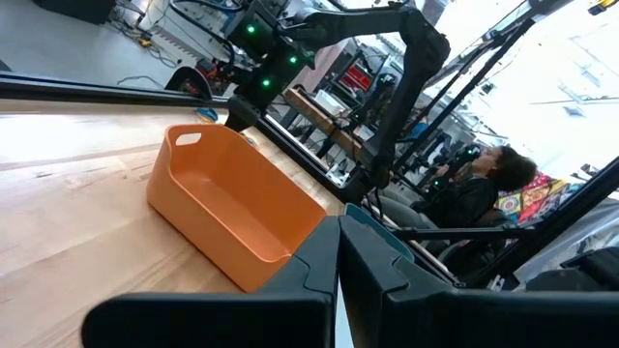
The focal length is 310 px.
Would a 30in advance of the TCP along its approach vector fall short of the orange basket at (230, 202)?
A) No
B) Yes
A)
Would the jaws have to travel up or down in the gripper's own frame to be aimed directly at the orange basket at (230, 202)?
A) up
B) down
B)
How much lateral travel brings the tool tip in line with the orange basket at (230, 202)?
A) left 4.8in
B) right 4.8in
A)
